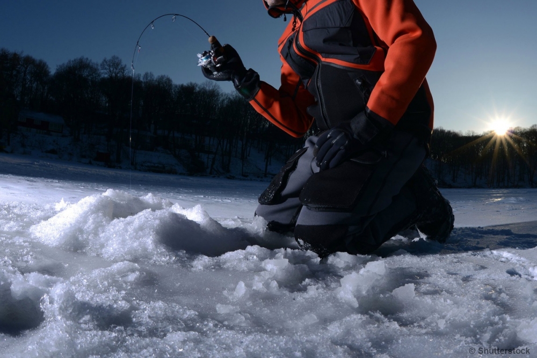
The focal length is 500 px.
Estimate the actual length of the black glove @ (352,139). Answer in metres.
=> 0.248 metres
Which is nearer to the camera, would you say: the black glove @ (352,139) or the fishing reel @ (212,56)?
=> the black glove
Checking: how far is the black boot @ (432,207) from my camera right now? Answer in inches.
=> 66.8 inches
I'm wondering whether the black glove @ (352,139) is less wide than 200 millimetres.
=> yes
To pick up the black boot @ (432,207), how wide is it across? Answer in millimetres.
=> 112 millimetres
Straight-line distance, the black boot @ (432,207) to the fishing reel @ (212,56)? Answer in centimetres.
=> 97.4 centimetres
